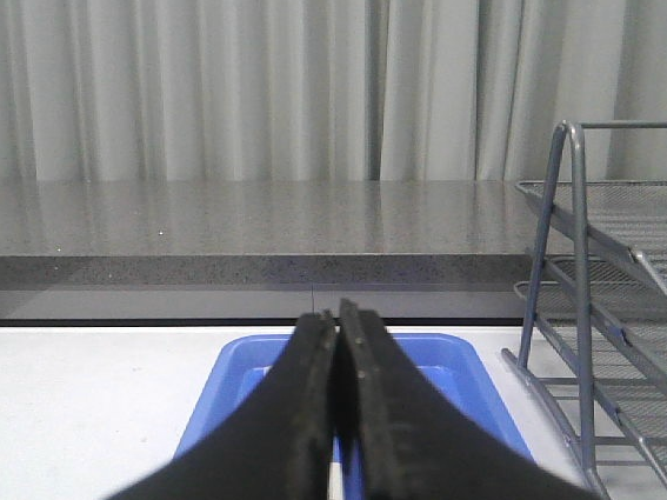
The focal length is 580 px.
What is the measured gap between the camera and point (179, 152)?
133.2cm

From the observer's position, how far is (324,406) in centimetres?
8.6

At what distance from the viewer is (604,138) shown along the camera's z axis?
126.4cm

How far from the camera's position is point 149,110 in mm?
1324

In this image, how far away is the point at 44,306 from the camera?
759 millimetres

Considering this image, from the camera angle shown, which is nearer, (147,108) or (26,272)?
(26,272)

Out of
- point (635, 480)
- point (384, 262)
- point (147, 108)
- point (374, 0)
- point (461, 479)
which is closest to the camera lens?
point (461, 479)

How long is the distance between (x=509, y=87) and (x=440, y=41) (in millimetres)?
182

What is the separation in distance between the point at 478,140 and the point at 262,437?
4.258ft

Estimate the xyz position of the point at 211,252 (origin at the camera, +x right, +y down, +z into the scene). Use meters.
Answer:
(-0.157, 0.003, 0.742)

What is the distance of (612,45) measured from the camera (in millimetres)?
1194

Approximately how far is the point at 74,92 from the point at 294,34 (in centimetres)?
52.3

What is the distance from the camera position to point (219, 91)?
1.296 m

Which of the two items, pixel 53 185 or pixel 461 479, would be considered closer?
pixel 461 479

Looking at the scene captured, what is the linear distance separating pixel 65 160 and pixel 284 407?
1413 millimetres

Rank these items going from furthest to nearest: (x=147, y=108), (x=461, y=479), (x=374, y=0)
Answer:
1. (x=147, y=108)
2. (x=374, y=0)
3. (x=461, y=479)

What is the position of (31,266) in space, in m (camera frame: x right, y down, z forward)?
(-0.381, 0.020, 0.739)

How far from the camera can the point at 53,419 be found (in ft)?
1.821

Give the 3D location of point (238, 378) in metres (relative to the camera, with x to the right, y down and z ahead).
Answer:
(-0.097, 0.131, 0.602)

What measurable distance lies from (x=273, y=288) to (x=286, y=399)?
66.6 cm

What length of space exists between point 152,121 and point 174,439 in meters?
0.975

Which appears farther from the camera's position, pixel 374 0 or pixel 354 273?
pixel 374 0

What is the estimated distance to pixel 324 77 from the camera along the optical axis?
4.197 feet
